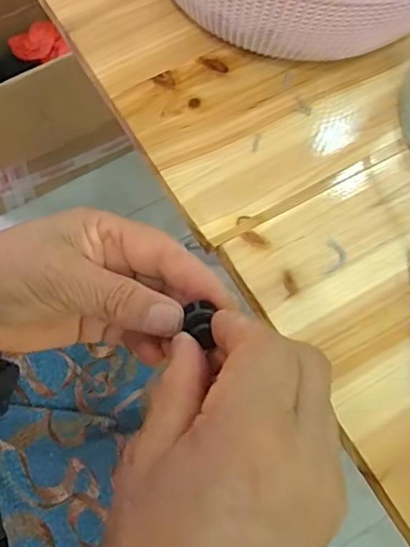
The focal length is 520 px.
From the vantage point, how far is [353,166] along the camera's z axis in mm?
390

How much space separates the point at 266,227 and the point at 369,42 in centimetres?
15.7

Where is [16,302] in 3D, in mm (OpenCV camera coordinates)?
(-88, 13, 227)

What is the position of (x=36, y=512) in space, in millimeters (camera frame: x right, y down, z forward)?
(-143, 199, 412)

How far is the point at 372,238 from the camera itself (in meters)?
0.368

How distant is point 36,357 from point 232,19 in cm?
35.1

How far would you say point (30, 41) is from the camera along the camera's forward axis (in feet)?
3.941

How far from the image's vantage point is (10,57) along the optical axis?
119.5 cm

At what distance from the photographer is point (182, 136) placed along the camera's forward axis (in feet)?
1.233

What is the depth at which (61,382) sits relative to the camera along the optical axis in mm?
527

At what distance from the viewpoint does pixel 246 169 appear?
375 mm

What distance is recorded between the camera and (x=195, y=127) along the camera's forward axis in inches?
15.00

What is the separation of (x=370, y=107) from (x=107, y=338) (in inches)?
10.76

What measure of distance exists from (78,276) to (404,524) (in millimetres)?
225

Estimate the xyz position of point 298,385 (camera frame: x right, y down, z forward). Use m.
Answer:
(0.028, 0.036, 0.175)

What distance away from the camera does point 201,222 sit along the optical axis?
354 millimetres
